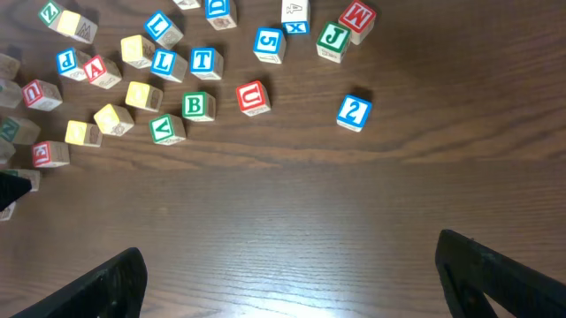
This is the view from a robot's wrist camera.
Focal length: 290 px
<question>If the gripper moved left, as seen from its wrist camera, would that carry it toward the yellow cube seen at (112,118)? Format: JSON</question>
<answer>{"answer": "yes"}</answer>
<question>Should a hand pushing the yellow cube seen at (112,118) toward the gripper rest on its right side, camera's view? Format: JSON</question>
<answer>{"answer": "no"}</answer>
